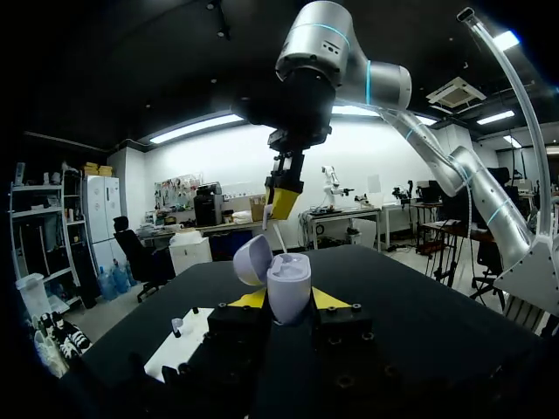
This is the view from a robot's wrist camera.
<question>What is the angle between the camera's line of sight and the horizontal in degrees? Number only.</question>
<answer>2</answer>
